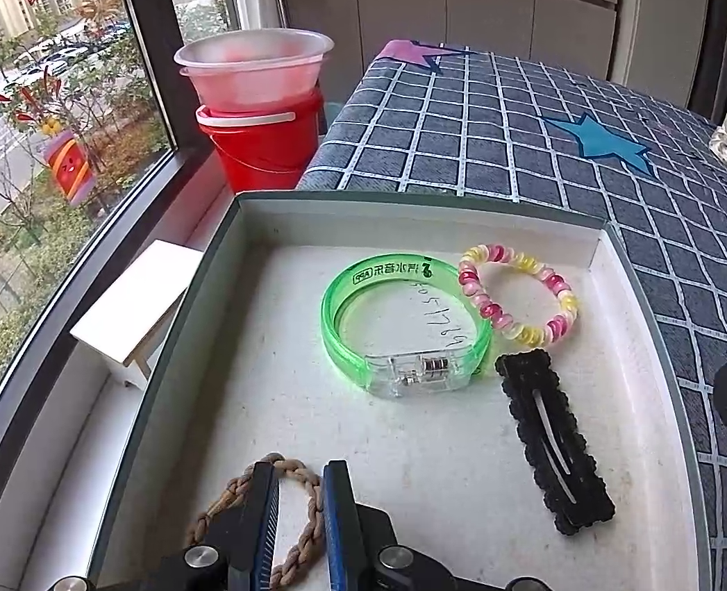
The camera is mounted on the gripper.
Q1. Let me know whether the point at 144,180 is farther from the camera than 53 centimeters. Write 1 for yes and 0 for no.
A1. 1

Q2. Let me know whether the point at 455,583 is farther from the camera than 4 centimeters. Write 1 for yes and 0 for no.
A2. 1

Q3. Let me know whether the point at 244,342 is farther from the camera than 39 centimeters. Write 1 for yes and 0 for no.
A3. 0

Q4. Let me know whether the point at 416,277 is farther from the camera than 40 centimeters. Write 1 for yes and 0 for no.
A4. 0

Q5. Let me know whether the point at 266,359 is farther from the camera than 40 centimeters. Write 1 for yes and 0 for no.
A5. 0

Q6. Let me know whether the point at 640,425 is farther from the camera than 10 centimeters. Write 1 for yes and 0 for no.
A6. 1

